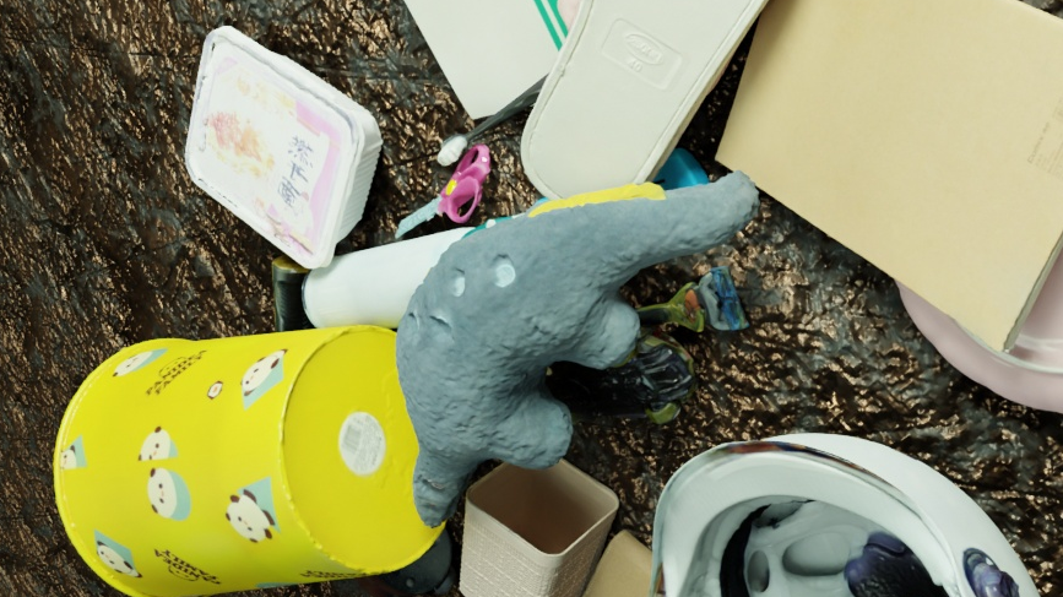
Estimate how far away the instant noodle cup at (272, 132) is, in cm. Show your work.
Opposite edges: (194, 92), (364, 208)
Physical size: about 16.2 cm
Size in the image = sqrt((364 - 194)^2 + (208 - 92)^2) = 206 px
Focal length: about 1130 px
Depth = focal length * physical size / size in the image = 1130 * 16.2 / 206 = 88.9 cm
